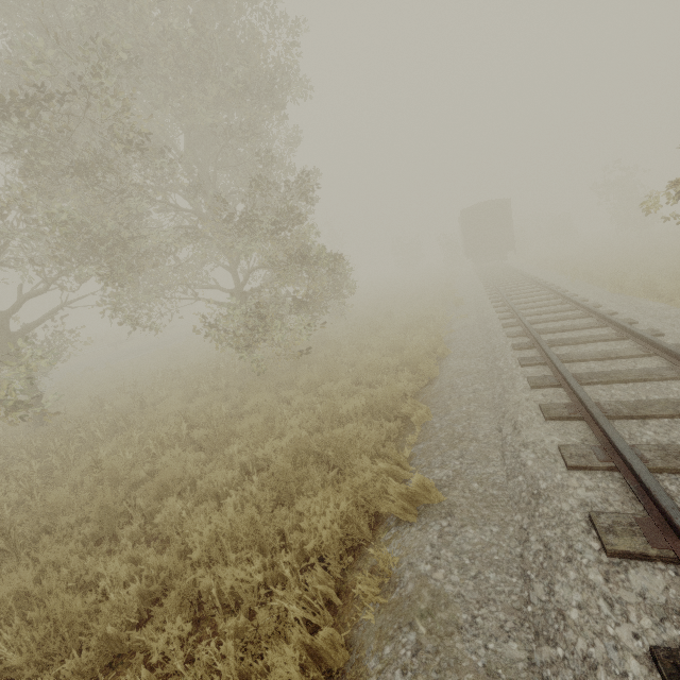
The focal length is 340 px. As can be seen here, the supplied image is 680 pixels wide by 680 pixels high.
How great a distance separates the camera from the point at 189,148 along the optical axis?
10.7 m

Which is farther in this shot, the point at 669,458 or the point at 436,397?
the point at 436,397

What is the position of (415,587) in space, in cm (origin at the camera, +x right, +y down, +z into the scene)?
(61, 198, 273)

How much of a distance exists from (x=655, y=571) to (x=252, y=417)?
6.27m

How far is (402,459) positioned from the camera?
14.5 feet

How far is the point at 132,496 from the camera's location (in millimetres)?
5520

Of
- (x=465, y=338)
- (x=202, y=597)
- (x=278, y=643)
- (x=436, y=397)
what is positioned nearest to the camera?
(x=278, y=643)

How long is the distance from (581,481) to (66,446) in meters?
8.69

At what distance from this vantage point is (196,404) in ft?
28.3

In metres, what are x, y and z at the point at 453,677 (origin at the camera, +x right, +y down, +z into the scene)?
(0.70, 2.08, 2.09)

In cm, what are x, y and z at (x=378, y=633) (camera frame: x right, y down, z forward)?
(29, 220, 255)

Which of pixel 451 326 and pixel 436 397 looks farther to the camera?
pixel 451 326

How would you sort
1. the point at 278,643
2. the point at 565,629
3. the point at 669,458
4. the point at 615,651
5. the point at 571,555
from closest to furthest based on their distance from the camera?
the point at 615,651 < the point at 565,629 < the point at 571,555 < the point at 278,643 < the point at 669,458

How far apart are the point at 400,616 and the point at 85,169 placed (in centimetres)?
961

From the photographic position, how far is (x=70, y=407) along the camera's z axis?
11195mm

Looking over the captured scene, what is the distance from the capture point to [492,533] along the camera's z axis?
3.04 m

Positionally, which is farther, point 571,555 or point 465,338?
point 465,338

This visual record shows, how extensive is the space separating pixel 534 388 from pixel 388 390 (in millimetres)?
2464

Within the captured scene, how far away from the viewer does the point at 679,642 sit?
1908 mm

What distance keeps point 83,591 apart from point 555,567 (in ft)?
16.1

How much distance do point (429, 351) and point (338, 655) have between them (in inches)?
284

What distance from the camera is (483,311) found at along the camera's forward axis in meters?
11.9

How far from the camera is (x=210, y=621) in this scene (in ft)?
11.1
